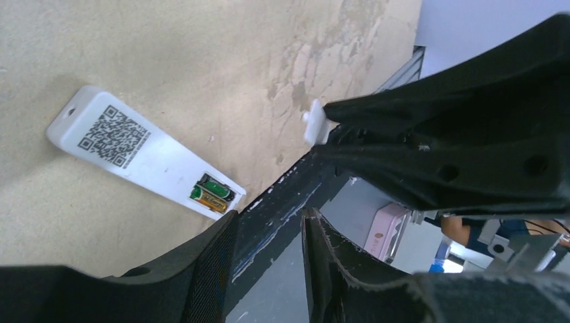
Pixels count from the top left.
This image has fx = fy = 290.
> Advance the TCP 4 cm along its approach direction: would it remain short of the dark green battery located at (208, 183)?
Yep.
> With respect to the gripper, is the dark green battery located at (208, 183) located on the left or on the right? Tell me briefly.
The dark green battery located at (208, 183) is positioned to the gripper's left.
